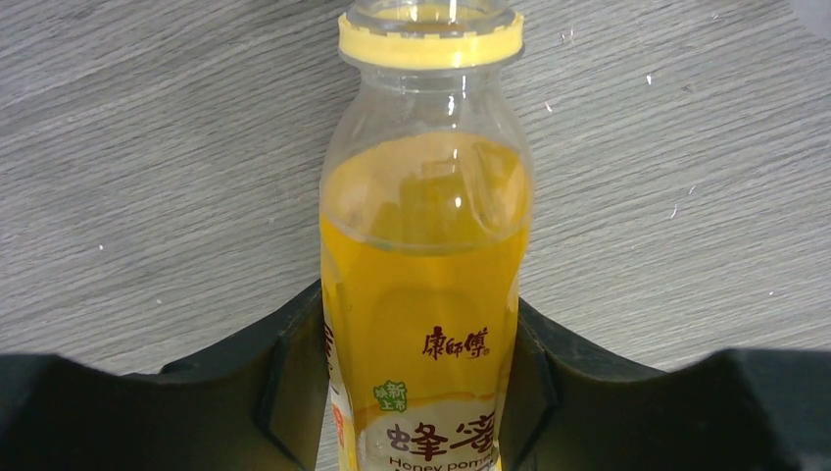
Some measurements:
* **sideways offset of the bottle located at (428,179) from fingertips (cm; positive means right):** 0.6
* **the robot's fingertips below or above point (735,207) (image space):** below
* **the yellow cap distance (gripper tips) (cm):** 8.4
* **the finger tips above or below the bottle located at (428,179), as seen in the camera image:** below
